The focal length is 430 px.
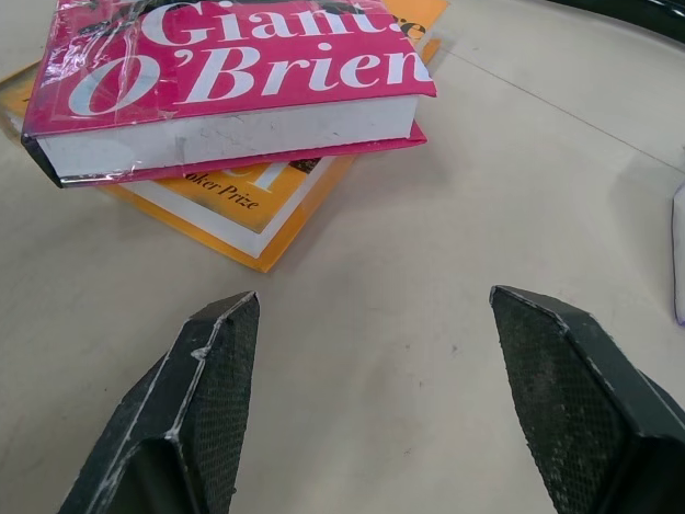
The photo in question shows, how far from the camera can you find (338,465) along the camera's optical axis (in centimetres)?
15.5

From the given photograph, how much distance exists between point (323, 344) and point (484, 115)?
193 millimetres

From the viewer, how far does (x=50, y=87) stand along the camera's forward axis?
0.175 m

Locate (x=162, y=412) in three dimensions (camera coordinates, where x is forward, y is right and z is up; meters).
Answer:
(0.060, -0.026, -0.022)

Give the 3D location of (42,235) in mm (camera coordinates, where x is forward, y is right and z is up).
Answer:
(196, -140, 10)

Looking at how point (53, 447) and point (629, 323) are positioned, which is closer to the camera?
point (53, 447)

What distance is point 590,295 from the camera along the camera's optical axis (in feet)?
0.698

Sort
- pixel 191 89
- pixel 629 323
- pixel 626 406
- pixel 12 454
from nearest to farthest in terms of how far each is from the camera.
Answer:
pixel 626 406, pixel 12 454, pixel 191 89, pixel 629 323

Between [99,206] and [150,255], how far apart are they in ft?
0.134

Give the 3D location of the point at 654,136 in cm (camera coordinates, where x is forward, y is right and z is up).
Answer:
(29.3, 21.2, 8.2)

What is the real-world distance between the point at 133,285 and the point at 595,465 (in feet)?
0.592

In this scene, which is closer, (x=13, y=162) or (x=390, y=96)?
(x=390, y=96)

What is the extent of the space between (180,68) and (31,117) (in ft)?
0.201

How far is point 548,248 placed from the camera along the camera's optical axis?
0.226m

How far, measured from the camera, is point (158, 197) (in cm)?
19.7

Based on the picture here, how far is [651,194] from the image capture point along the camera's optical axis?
260 mm

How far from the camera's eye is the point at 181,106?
0.170 metres

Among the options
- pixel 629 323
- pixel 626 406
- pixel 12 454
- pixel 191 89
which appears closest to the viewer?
pixel 626 406

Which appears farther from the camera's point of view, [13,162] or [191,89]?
[13,162]

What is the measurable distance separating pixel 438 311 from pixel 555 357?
0.122 m

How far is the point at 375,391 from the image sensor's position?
6.78 inches

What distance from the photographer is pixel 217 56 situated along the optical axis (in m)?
0.190

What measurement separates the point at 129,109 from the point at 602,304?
0.757 feet
